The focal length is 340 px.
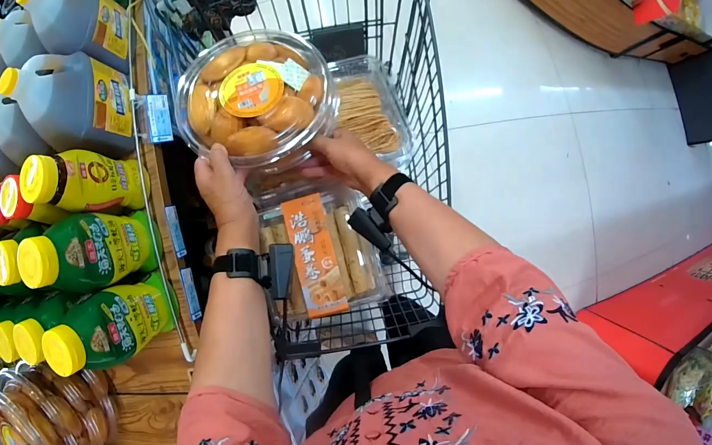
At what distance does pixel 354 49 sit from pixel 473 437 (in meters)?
0.732

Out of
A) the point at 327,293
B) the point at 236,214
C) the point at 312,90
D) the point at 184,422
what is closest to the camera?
the point at 184,422

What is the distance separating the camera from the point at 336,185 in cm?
64.6

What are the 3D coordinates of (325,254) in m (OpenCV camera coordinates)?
(-0.053, 0.055, 0.571)

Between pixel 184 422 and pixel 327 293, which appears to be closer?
pixel 184 422

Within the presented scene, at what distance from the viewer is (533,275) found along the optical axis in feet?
0.957

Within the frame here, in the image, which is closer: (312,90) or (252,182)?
(312,90)

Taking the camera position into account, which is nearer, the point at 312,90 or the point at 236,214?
the point at 236,214

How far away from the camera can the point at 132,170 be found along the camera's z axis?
1.318 ft

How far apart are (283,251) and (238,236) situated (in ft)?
0.197

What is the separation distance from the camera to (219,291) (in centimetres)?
35.1

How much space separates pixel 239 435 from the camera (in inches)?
9.64

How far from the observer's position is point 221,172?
40.3cm

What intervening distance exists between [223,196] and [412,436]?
34.2 cm

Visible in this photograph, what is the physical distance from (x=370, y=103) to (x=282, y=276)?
384 mm

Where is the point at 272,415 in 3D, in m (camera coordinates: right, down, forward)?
(-0.084, 0.203, 0.304)

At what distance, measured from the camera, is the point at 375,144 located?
1.978 feet

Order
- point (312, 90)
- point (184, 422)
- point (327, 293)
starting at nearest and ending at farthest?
point (184, 422) → point (312, 90) → point (327, 293)

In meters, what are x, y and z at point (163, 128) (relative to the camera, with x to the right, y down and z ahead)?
(-0.296, -0.153, 0.451)

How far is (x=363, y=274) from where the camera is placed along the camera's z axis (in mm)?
585

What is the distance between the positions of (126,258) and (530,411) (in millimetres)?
461

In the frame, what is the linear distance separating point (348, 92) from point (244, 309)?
44.4 centimetres

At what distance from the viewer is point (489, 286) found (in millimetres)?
303
